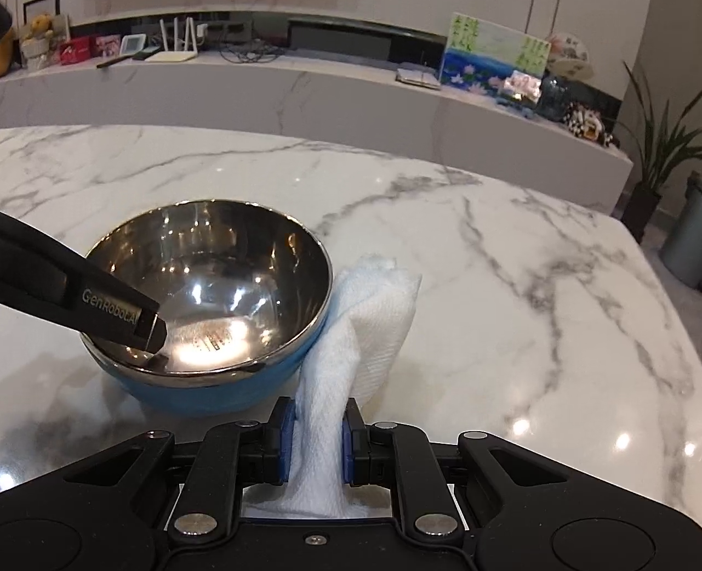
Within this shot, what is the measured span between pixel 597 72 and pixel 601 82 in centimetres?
4.7

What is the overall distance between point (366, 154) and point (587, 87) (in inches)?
53.17

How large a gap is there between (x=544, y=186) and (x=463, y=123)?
38.8 centimetres

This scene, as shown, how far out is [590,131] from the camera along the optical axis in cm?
126.2

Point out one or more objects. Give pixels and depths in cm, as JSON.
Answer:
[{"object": "steel bowl", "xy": [210, 274], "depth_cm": 21.1}, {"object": "white cloth", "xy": [364, 323], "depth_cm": 15.1}]

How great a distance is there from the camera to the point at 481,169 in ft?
4.513

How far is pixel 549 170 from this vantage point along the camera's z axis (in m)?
1.324

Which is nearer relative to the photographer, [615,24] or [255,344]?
[255,344]

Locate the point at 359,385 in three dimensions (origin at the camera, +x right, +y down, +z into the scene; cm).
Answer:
(0.3, 3.6, 14.7)

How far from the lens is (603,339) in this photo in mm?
302

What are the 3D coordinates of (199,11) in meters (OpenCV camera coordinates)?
(-0.586, -1.130, 1.317)

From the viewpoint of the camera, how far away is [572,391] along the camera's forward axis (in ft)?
0.833

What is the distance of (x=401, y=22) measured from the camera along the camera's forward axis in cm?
129.8

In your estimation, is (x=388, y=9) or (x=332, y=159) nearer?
(x=332, y=159)

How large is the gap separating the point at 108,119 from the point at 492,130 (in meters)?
1.487

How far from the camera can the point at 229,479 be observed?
2.60 inches

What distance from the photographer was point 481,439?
0.089 m

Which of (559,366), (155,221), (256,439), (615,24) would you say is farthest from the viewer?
(615,24)
